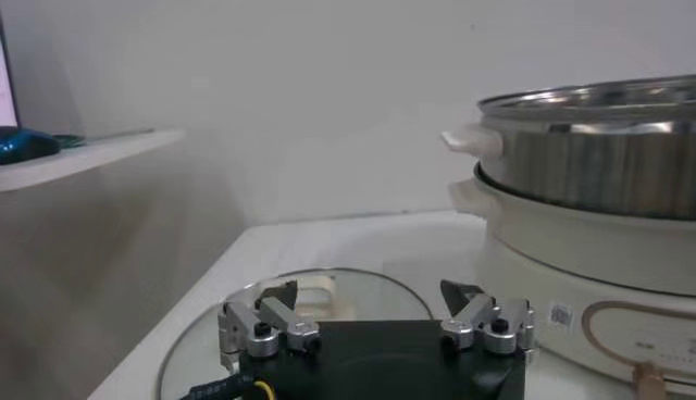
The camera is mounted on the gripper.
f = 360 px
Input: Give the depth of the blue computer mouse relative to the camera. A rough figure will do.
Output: Somewhere near 38 cm.
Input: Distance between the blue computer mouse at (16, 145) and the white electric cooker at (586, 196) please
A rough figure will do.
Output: Straight line: 54 cm.
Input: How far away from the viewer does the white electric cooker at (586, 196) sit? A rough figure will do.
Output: 25 cm or so.
